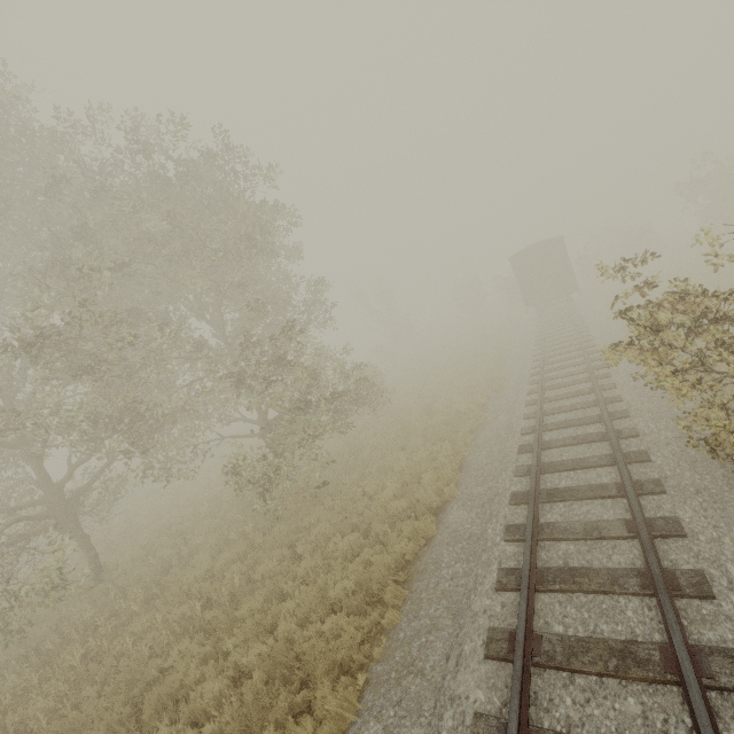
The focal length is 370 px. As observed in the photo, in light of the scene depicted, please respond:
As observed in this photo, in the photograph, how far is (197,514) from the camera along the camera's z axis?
14.1 meters

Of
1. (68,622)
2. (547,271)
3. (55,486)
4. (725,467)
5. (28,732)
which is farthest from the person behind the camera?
(547,271)

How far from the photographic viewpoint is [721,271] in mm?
20203

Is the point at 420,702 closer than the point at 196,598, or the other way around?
the point at 420,702

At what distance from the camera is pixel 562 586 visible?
4.99 meters

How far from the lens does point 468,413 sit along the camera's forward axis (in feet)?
45.5

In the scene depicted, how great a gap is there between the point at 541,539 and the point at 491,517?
124 cm

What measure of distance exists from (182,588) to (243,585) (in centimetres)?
168

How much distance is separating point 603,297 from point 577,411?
19858 millimetres

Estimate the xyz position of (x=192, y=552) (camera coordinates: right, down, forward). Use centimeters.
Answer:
(-560, 593, 1176)

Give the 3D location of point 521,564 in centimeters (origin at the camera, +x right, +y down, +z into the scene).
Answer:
(239, 307, 569)

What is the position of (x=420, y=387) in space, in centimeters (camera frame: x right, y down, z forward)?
(307, 116, 2114)

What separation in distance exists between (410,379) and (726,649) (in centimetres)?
2086

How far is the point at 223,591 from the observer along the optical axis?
27.1ft

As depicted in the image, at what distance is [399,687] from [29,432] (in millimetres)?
10331

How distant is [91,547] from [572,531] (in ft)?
45.9

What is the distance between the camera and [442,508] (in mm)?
8680

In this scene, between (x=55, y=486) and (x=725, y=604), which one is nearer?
(x=725, y=604)

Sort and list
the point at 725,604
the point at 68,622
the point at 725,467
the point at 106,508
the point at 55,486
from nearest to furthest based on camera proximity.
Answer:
the point at 725,604, the point at 725,467, the point at 68,622, the point at 55,486, the point at 106,508

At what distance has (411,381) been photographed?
23.2 meters

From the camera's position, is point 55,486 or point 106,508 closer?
point 55,486

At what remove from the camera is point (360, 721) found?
15.1 feet

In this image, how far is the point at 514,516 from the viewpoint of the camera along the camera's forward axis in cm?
683
